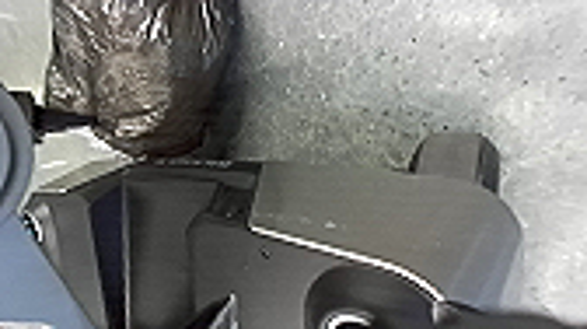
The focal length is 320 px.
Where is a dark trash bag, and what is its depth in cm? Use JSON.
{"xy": [141, 47], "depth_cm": 39.5}
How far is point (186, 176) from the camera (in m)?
0.37
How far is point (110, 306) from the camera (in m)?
0.42
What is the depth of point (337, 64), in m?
0.44
